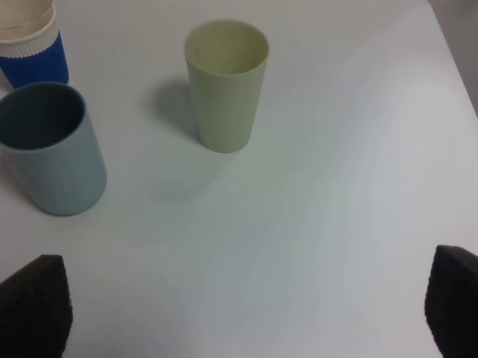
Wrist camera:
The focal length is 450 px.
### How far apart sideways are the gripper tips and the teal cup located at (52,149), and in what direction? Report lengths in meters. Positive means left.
+0.133

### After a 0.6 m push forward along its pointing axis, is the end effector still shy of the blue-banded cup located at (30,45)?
no

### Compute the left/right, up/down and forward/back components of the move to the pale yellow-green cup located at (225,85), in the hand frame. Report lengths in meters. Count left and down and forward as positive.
+0.013, -0.008, +0.262

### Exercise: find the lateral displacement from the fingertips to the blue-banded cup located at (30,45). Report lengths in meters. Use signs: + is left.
+0.191

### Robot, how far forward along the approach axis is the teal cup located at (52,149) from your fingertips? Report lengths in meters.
0.204

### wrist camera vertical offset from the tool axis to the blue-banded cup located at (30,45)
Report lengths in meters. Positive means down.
-0.031

